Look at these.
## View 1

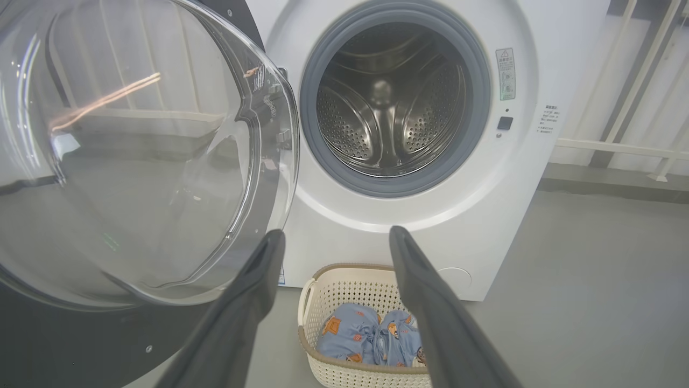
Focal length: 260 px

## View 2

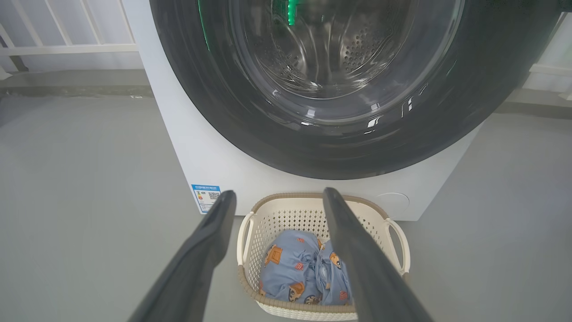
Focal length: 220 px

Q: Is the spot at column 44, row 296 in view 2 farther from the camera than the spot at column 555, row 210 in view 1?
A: no
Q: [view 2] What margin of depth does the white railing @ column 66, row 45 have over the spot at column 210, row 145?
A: 0.586 m
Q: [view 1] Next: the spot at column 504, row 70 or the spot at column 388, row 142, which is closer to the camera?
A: the spot at column 504, row 70
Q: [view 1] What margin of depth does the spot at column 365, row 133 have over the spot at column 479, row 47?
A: 0.368 m
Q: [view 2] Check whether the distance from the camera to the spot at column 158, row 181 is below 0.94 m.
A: yes
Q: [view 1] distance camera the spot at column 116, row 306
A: 0.233 m
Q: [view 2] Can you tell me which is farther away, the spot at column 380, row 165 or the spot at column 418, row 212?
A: the spot at column 418, row 212
